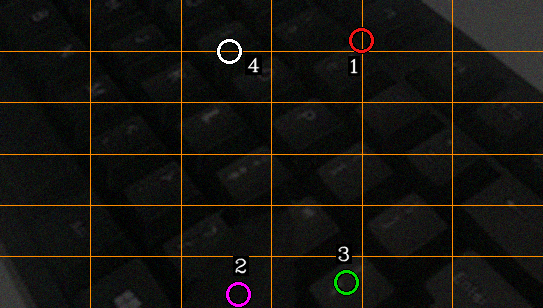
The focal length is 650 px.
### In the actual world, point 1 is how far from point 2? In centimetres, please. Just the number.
12.2

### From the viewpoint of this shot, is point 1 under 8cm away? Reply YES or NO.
NO

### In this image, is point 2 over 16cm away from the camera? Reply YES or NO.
NO

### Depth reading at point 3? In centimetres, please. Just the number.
13.2

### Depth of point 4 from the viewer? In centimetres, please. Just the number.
18.2

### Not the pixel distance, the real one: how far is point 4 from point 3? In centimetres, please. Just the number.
7.7

